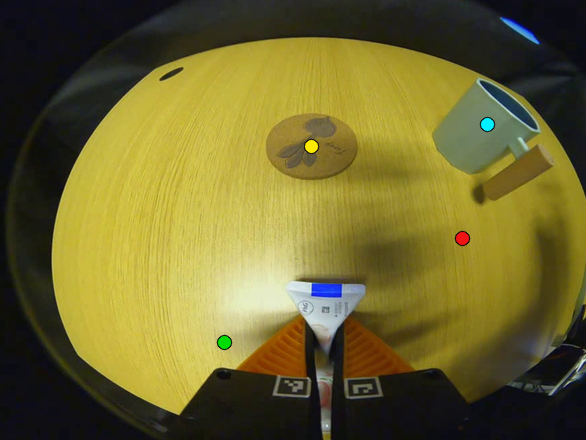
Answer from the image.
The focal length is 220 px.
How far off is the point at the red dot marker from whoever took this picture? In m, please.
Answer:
~0.151 meters
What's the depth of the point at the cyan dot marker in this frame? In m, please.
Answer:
~0.103 meters
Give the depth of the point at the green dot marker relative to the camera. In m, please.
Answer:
~0.141 meters
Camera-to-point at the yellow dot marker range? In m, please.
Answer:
~0.184 meters
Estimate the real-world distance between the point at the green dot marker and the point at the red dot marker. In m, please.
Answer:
~0.230 meters
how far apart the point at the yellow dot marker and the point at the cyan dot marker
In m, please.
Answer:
~0.158 meters
